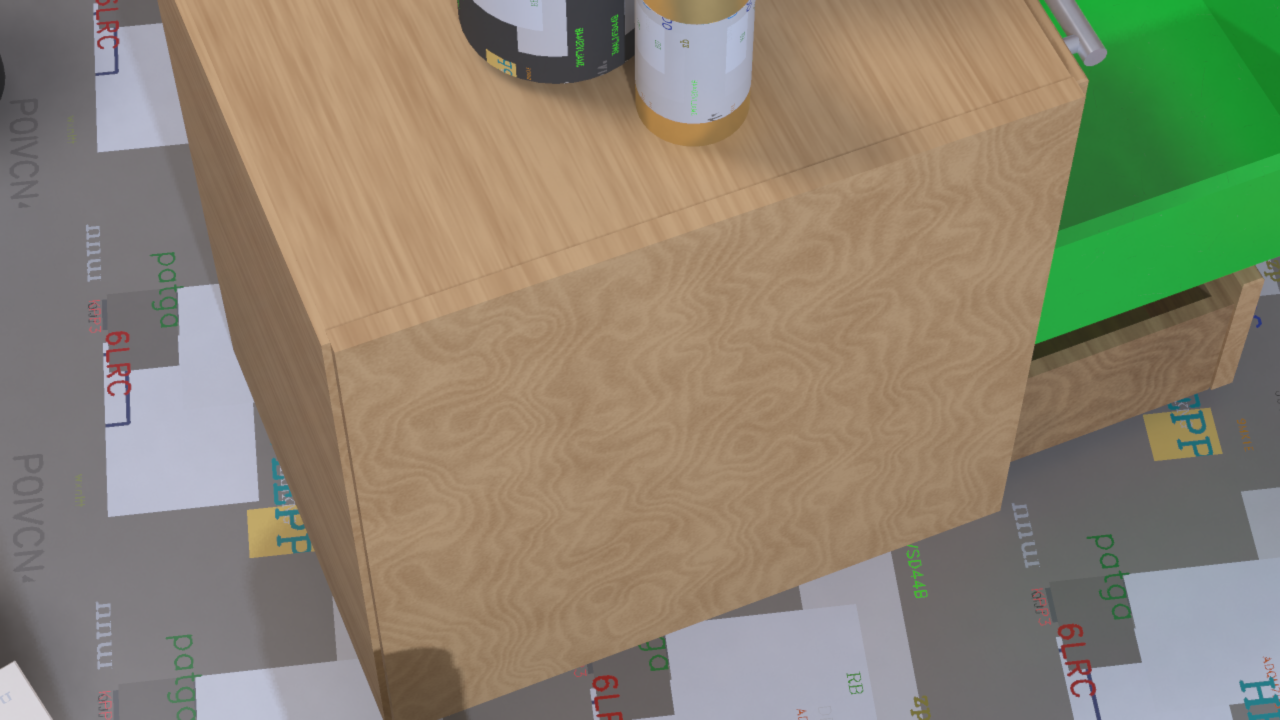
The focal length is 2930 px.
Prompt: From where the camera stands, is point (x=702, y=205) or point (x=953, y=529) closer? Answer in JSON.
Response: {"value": "point (x=702, y=205)"}

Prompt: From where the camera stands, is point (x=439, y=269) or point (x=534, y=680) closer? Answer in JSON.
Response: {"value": "point (x=439, y=269)"}

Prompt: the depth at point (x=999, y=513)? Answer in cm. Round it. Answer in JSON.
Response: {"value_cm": 144}

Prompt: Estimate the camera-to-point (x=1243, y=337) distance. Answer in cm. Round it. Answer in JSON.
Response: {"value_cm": 143}

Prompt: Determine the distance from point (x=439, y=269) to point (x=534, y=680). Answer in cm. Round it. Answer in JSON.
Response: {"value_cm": 33}

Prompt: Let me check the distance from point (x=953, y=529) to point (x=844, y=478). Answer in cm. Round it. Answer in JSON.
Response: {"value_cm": 11}

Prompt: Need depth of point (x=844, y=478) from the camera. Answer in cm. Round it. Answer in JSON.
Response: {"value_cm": 135}

